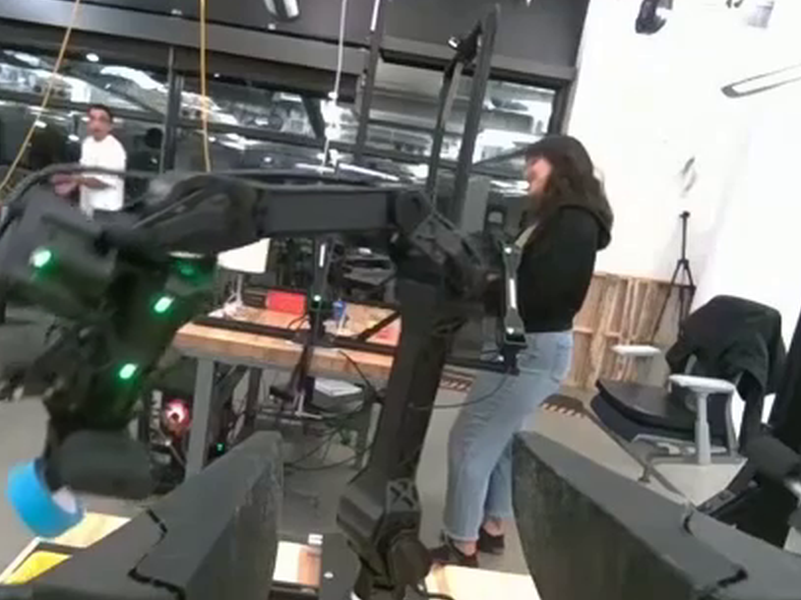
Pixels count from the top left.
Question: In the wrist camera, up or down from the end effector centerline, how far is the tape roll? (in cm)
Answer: 19.6 down

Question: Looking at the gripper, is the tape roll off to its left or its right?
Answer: left

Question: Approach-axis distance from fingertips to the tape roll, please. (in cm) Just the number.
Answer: 29.3

